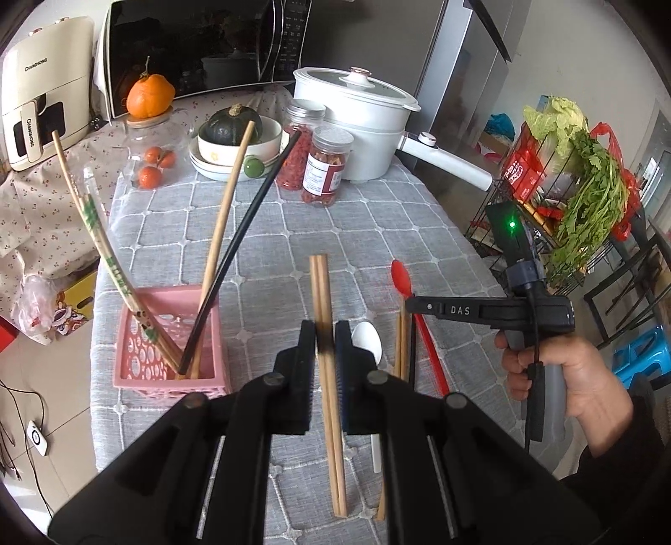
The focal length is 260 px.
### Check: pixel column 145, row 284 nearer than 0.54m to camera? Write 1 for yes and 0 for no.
1

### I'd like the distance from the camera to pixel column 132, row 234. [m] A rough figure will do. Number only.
0.29

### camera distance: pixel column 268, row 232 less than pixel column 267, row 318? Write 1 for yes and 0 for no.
0

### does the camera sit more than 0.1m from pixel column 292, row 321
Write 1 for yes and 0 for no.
1

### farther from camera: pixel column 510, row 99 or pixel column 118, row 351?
pixel column 510, row 99

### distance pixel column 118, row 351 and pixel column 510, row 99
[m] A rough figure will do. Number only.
3.00

